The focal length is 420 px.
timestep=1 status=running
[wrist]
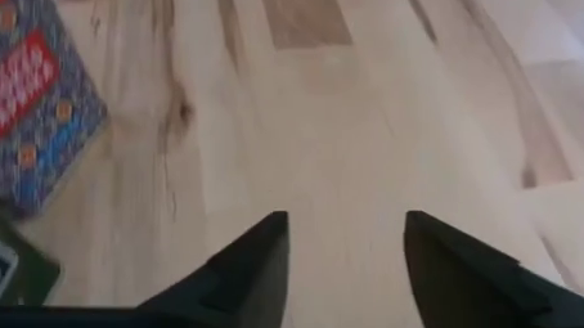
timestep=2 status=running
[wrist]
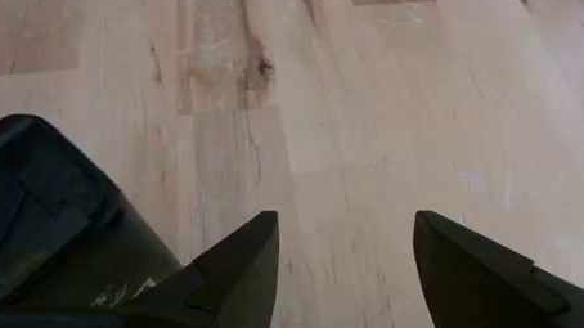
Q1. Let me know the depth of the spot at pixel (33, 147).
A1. 7 centimeters

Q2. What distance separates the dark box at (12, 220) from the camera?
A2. 7 centimeters

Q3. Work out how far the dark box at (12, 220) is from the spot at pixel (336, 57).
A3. 15 centimeters

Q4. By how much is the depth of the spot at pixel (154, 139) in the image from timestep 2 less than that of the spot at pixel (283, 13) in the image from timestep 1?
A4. 7 centimeters

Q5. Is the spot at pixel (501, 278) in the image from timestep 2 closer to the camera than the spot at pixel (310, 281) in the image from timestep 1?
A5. Yes

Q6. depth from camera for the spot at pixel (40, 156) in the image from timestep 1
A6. 16 centimeters

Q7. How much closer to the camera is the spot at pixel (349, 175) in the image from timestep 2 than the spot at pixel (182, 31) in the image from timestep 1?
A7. 6 centimeters

